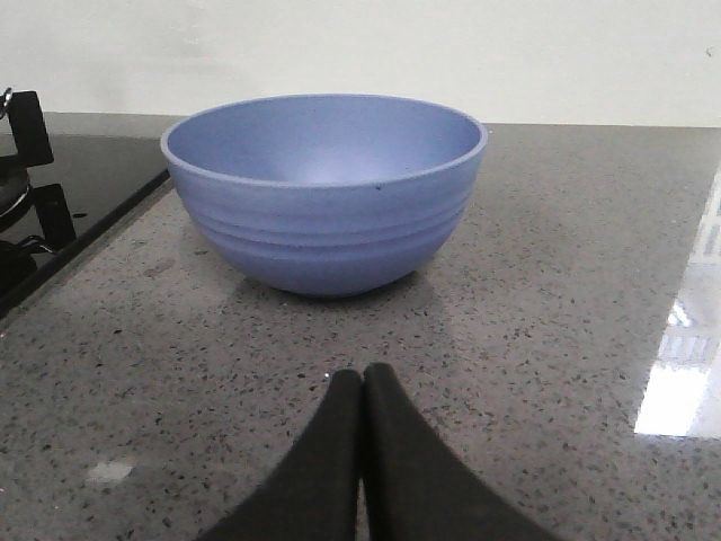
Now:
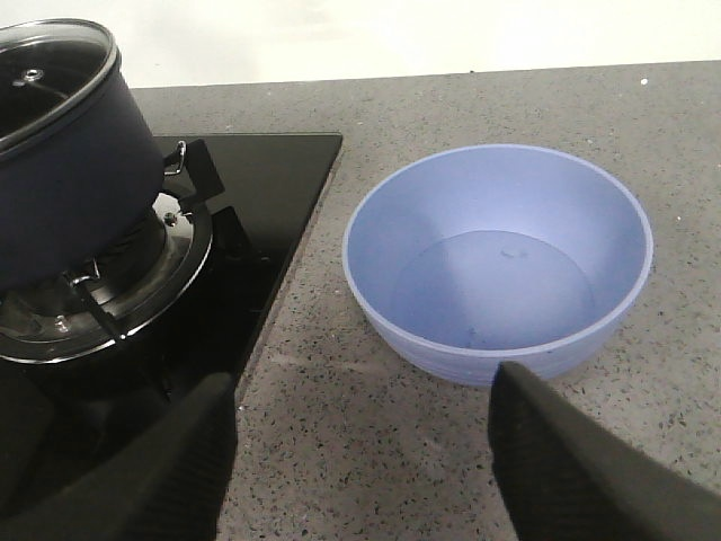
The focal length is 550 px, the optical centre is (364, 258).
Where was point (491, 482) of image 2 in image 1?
[314, 389]
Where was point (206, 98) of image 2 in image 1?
[62, 118]
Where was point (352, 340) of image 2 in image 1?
[170, 279]
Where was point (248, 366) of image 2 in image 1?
[27, 300]
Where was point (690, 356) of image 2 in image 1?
[534, 288]
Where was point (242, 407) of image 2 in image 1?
[5, 334]
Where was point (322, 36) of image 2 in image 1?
[197, 71]
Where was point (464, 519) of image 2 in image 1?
[273, 422]
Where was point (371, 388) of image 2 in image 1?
[182, 315]
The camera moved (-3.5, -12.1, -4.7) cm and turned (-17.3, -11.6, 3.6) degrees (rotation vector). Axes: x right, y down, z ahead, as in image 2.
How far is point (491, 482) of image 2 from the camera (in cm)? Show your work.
Match in image 1: (314, 389)
Lens distortion: small
Corrected for the turn = (314, 389) rotated by (17.3, 11.6, -3.6) degrees = (429, 219)
Shift in y = 219 - 482 = -263 px
Pixels from centre = 219 - 258 = -39 px
Depth = (focal length · move down - pixels from centre · move ahead) / shift = (550 · (-12.1) - (-39) · (-4.7)) / (-263) = (-6655 - 183.3) / (-263) = -6838.3 / (-263) = 26.0 cm
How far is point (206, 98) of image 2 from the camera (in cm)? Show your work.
Match in image 1: (62, 118)
Lens distortion: small
Corrected for the turn = (62, 118) rotated by (17.3, 11.6, -3.6) degrees = (154, -39)
Shift in y = -39 - 98 = -137 px
Pixels from centre = -39 - 258 = -297 px
Depth = (focal length · move down - pixels from centre · move ahead) / shift = (550 · (-12.1) - (-297) · (-4.7)) / (-137) = (-6655 - 1395.9) / (-137) = -8050.9 / (-137) = 58.8 cm
